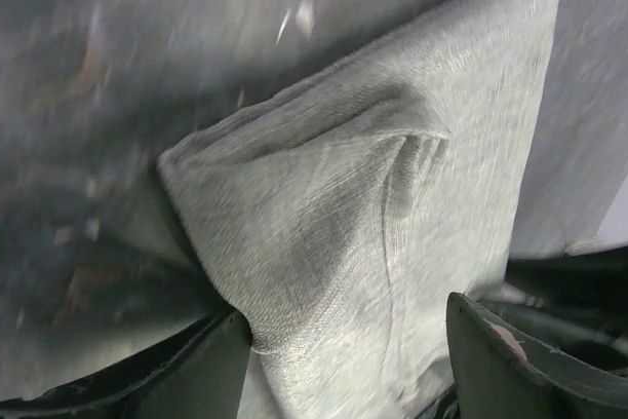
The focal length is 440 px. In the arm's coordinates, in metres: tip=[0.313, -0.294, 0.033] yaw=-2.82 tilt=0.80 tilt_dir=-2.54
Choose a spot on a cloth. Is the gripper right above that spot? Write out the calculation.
Cloth: pixel (343, 190)
Spot straight below the gripper: (323, 286)
Gap right in the image ≈ 0.011 m
Gap up in the image ≈ 0.034 m
Image right, in the arm's axes = (cos(yaw), sin(yaw)) = (cos(-2.82), sin(-2.82)) = (-0.949, -0.316)
Image up, in the arm's axes = (-sin(yaw), cos(yaw)) = (0.316, -0.949)
Move = gap right × image right + gap up × image up = 0.011 × (-0.949, -0.316) + 0.034 × (0.316, -0.949) = (0.000, -0.036) m
Goal = tip + move = (0.313, -0.294) + (0.000, -0.036) = (0.313, -0.330) m
Distance to move = √(0.000² + (-0.036)²) = 0.036 m
Lined up (within 0.02 m)? 0.036 ≥ 0.02, so no
